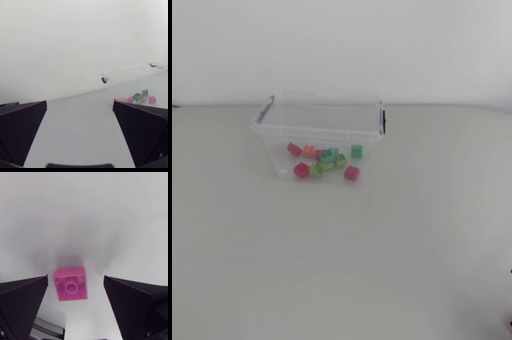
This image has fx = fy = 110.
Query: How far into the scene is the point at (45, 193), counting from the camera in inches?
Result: 3.8
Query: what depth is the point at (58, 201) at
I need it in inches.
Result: 4.0
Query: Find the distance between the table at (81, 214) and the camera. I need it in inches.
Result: 4.2
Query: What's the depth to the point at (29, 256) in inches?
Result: 4.5
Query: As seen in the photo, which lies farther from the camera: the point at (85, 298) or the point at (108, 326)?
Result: point at (108, 326)
